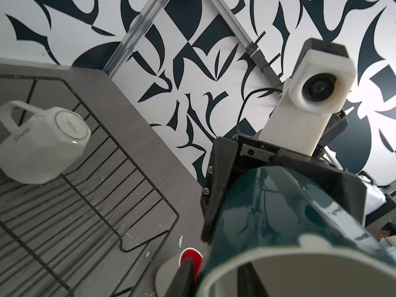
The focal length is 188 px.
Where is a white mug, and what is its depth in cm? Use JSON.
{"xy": [40, 146], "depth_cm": 26.0}
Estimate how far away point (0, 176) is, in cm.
29.6
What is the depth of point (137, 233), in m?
0.43
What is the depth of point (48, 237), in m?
0.30
